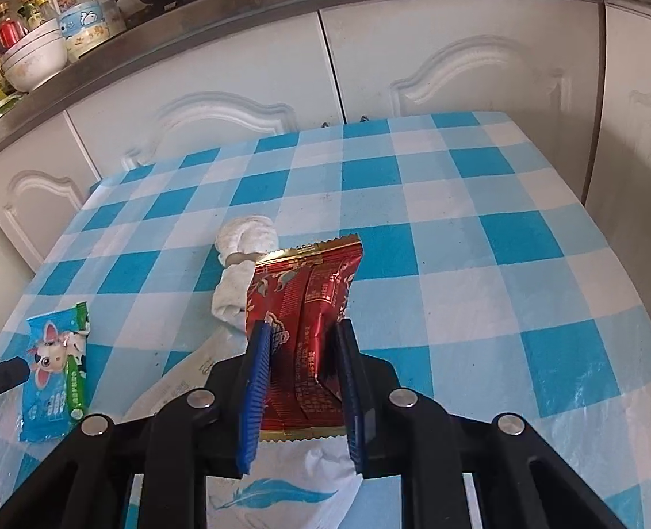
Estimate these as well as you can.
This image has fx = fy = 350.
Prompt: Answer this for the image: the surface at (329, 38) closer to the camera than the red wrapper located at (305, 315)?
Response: no

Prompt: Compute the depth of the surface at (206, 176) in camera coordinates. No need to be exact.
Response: 0.40 m

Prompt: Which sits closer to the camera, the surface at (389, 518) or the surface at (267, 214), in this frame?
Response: the surface at (389, 518)

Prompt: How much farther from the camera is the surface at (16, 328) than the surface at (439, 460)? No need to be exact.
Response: 0.21 m

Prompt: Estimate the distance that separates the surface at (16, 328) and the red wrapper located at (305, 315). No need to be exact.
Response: 0.37 m

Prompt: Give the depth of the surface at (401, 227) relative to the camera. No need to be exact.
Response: 0.27 m

